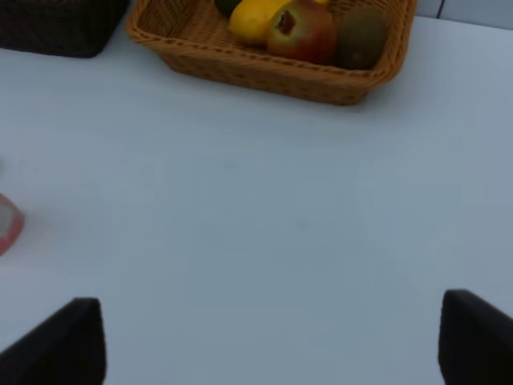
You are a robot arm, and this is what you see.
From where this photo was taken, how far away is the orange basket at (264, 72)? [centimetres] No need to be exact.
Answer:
51
